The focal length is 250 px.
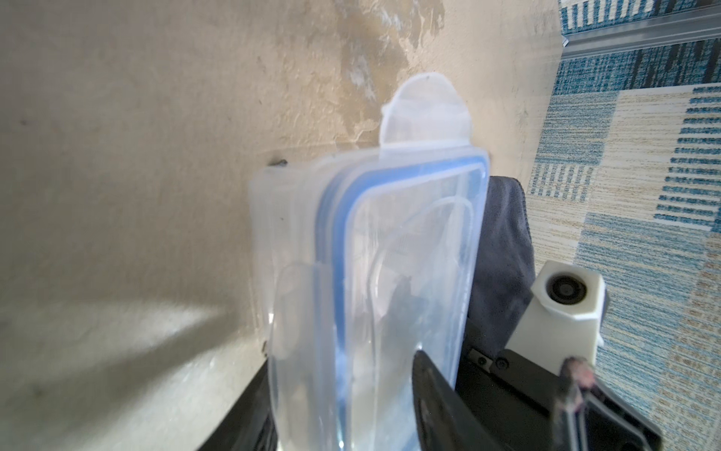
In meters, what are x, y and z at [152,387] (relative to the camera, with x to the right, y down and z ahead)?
(-0.059, 0.047, 0.075)

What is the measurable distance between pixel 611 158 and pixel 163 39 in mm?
682

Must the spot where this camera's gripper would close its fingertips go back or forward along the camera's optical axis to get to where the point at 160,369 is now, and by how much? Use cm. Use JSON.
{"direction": "back", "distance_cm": 1.9}

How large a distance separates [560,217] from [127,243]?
0.68 m

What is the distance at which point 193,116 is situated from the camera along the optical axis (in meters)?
0.07

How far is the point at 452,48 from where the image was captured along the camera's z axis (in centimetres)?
17.2

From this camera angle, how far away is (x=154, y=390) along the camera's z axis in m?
0.08

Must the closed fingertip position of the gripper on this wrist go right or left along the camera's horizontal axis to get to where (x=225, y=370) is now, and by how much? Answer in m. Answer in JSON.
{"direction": "left", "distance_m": 0.045}

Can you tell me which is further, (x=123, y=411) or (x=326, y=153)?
(x=326, y=153)

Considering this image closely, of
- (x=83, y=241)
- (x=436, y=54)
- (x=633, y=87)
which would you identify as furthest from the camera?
(x=633, y=87)

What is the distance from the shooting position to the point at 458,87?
18.9 centimetres

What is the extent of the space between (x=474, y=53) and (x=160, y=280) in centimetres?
24.0

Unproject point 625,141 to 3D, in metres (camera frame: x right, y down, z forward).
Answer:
(0.508, -0.132, 0.460)

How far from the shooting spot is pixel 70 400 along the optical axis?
63 mm

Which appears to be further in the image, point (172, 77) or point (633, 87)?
point (633, 87)

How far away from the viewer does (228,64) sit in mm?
76

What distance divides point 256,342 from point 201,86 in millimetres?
86

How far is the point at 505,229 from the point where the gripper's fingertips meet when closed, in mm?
199

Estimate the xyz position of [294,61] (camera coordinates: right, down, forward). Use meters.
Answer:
(-0.020, -0.053, 0.091)

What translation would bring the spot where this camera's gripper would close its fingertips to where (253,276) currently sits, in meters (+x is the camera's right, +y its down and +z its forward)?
(-0.035, -0.031, -0.002)

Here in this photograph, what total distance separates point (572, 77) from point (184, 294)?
724 mm

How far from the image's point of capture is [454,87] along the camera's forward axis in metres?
0.18

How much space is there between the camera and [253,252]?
92 mm

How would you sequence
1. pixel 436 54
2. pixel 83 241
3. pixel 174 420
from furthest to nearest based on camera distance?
pixel 436 54
pixel 174 420
pixel 83 241

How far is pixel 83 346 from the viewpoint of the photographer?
0.06 metres

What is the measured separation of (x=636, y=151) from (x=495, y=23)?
460mm

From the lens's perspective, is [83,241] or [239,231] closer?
[83,241]
